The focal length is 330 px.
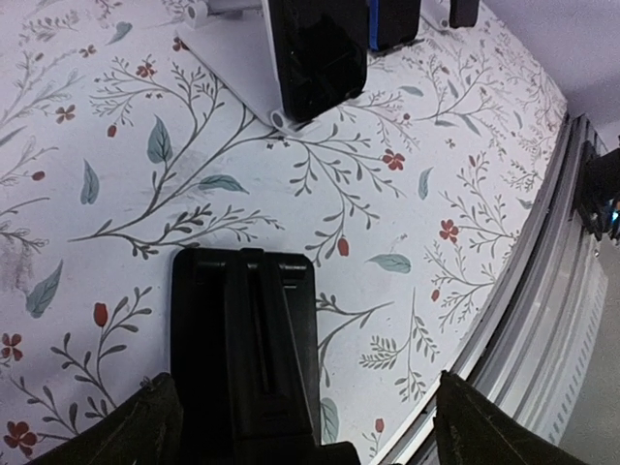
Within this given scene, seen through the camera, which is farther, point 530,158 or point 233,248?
point 530,158

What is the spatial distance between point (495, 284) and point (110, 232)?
254 millimetres

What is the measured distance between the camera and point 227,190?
0.567ft

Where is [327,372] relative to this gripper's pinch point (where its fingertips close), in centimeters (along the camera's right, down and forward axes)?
(1.1, 2.3, 6.6)

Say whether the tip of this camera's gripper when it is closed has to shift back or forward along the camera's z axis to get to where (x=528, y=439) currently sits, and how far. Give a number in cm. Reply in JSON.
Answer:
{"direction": "back", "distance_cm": 4.1}

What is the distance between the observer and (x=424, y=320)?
0.618 feet

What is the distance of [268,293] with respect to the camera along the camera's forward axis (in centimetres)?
12.7

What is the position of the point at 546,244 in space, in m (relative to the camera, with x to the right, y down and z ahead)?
(0.234, 0.016, 0.263)

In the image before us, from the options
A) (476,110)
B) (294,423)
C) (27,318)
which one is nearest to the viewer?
(294,423)

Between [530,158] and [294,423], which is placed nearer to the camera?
[294,423]

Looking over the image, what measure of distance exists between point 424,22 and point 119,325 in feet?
1.31

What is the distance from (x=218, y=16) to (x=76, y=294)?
0.20 metres

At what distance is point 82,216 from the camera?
14.2 cm

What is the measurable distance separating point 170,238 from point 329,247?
0.09 meters

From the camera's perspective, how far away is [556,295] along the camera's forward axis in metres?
0.24

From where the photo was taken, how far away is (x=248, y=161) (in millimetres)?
182

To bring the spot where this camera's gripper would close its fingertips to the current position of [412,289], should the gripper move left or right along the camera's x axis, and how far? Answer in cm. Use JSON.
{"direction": "right", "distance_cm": 6.4}

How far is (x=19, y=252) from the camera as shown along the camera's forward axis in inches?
4.86

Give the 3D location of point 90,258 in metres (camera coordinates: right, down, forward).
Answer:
(-0.105, 0.015, 0.137)

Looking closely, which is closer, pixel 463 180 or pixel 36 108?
pixel 36 108

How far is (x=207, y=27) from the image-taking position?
19.5cm

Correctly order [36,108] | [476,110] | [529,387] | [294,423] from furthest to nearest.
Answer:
1. [476,110]
2. [529,387]
3. [36,108]
4. [294,423]

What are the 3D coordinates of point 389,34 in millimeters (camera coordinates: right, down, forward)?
(69, -161, 238)

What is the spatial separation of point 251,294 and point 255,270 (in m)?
0.01

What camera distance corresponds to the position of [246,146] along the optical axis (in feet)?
0.61

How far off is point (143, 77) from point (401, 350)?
0.748 ft

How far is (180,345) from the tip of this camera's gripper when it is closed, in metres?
0.07
